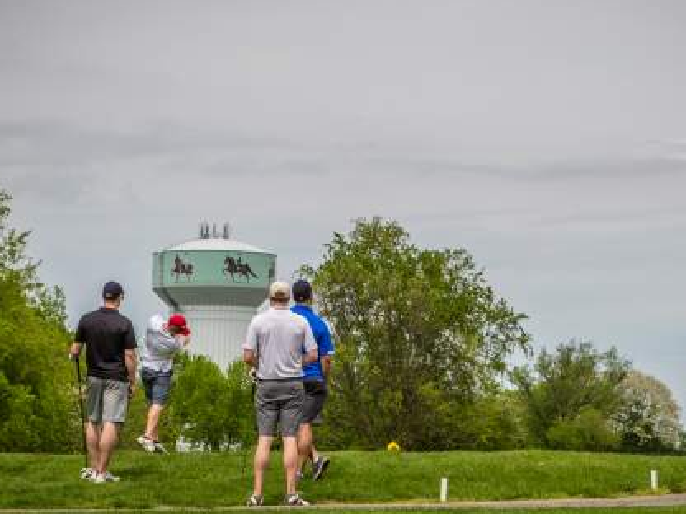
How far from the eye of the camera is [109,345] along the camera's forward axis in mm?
17723

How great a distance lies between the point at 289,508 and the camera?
1537cm

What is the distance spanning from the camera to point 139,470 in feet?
62.5

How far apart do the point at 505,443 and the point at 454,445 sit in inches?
306

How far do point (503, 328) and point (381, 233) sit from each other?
712cm

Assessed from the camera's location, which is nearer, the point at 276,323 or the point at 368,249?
the point at 276,323

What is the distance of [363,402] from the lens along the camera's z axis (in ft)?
189

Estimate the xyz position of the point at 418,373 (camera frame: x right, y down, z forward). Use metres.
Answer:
(2.83, 4.38, 59.14)

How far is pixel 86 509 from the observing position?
53.9 ft

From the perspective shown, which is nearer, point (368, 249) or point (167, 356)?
point (167, 356)

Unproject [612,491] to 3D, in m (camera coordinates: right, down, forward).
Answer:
(3.45, 3.01, 20.07)

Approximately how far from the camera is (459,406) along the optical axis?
62.0 metres

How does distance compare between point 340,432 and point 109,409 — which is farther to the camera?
point 340,432

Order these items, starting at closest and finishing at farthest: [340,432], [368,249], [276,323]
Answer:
[276,323] → [340,432] → [368,249]

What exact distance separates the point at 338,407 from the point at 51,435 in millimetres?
11868

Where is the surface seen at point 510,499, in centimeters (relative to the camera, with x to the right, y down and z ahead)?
(204, 297, 1917)

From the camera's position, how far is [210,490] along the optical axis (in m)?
17.8

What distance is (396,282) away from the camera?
5876cm

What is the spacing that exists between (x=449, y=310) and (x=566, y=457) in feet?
144

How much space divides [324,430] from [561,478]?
38008mm

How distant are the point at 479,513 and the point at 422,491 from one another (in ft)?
16.1

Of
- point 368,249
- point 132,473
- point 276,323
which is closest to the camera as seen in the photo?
point 276,323

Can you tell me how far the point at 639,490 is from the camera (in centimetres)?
2035
